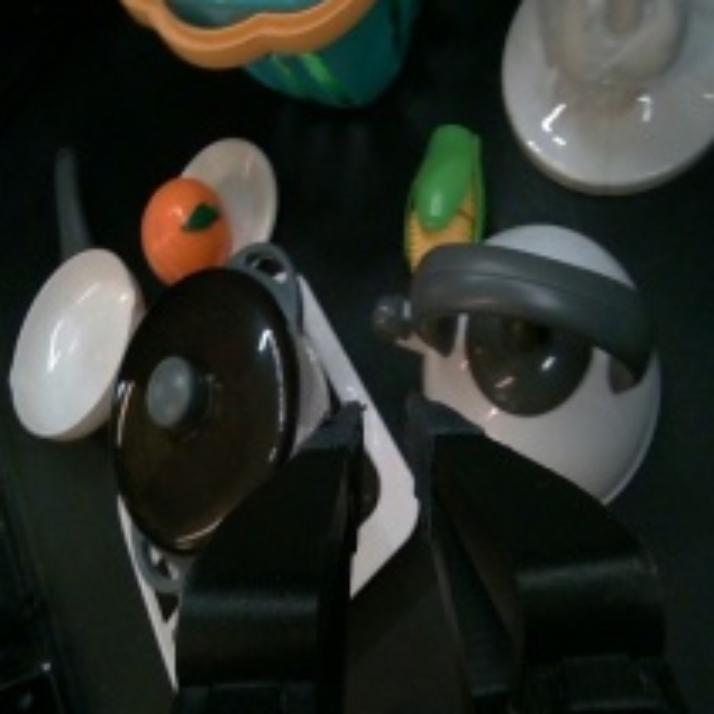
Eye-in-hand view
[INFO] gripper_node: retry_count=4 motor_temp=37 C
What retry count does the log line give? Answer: 4 retries
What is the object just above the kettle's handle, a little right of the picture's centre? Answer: It is a toy ear of corn with a green husk.
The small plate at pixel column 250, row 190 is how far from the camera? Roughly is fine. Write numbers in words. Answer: Forty-one centimetres.
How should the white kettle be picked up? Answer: Grip it by the grey handle arching over its top and lift it level.
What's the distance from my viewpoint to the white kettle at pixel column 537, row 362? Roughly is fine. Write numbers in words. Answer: Twenty-three centimetres.
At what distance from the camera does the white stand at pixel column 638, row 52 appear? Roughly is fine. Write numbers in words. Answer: Twenty-six centimetres.
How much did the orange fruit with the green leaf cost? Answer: Can't tell from the photo.
